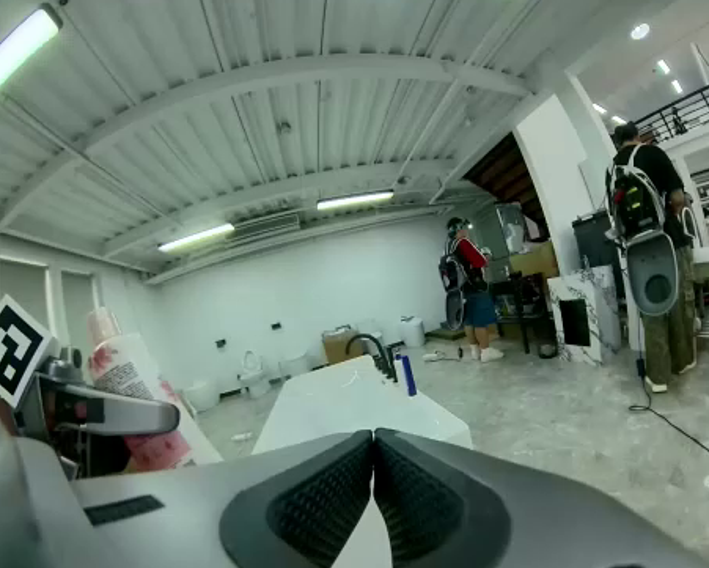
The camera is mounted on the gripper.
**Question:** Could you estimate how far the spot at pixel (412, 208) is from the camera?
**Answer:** 15.6 ft

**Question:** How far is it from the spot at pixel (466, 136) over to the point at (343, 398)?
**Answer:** 12.2 ft

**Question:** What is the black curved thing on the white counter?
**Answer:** A faucet

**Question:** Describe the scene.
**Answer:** A wide-angle view shows a large white room with a ribbed metal ceiling, long bright lights and a grey floor. Two people wearing backpack-like gear stand toward the right, and a white counter with a dark faucet is in the middle. A pink and white bottle is close to the camera on the left, and the gripper's dark fingers are at the bottom.

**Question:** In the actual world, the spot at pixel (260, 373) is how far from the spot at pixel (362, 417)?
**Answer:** 11.4 ft

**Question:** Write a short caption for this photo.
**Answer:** Two people with backpacks in a white workshop

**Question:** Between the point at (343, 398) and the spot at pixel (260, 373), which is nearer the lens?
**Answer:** the point at (343, 398)

